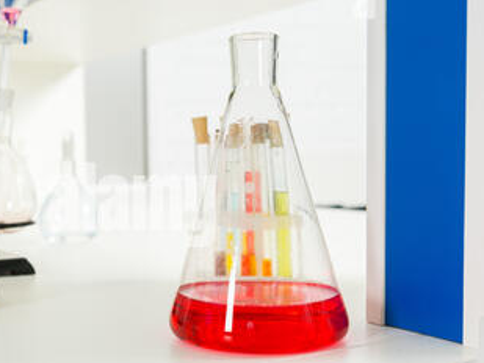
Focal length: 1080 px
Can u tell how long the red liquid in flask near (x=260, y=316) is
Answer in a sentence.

The span of the red liquid in flask near (x=260, y=316) along its longest direction is 10.1 cm.

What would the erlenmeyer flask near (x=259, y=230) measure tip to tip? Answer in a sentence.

The true length of the erlenmeyer flask near (x=259, y=230), not its pixel size, is 19.2 cm.

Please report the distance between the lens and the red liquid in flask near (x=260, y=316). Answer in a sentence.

The distance between the lens and the red liquid in flask near (x=260, y=316) is 61.0 cm.

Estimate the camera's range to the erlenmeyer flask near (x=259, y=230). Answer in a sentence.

From where the picture was taken, the erlenmeyer flask near (x=259, y=230) is about 64.9 cm away.

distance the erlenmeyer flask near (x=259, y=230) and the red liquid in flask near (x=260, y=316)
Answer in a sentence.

The Euclidean distance from the erlenmeyer flask near (x=259, y=230) to the red liquid in flask near (x=260, y=316) measures 6.2 cm.

